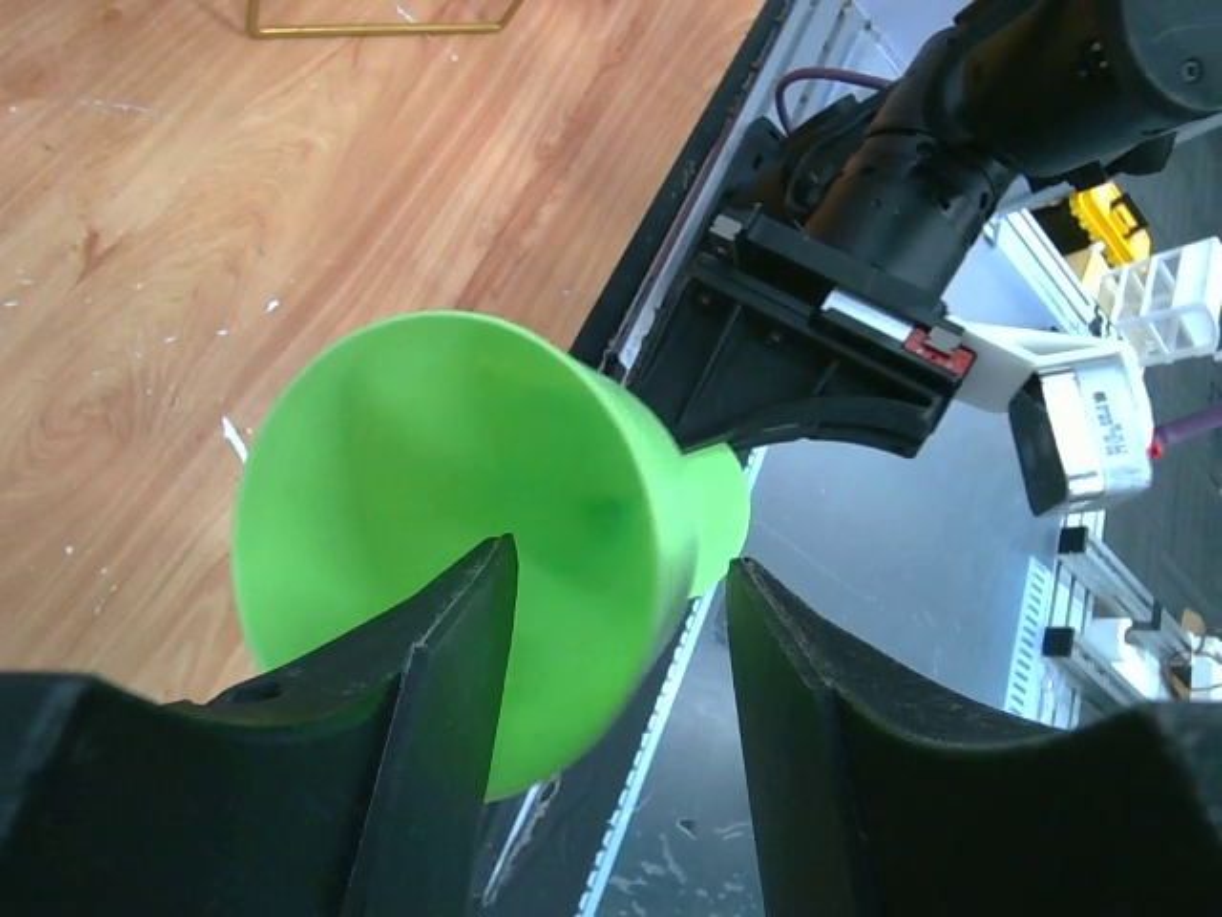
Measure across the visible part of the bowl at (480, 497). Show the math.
Physical size ≈ 9.8 cm
Edges: (263, 423), (659, 653)
Apparent size = sqrt((659 - 263)^2 + (653 - 423)^2) = 458 px
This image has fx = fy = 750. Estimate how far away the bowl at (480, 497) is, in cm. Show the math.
Distance from the camera = focal length * physical size / apparent size = 750 * 9.8 / 458 = 16.0 cm
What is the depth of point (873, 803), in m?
0.06
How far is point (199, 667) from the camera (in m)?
0.31
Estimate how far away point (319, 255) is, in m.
0.36
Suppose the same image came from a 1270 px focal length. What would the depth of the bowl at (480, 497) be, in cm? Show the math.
Distance from the camera = focal length * physical size / apparent size = 1270 * 9.8 / 458 = 27.2 cm
